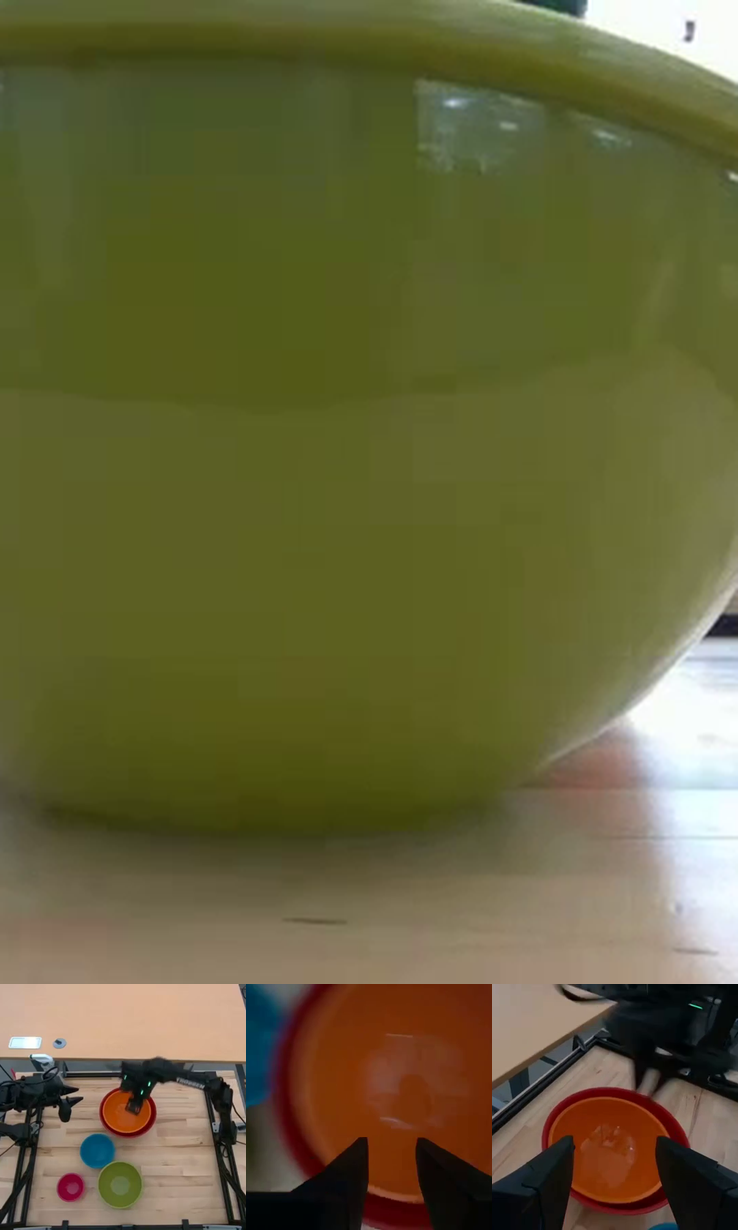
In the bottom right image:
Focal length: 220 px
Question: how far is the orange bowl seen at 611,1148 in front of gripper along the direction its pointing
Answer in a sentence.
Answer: Counting only the direction the gripper points, the orange bowl seen at 611,1148 is ahead of the jaw tips by 12.3 in.

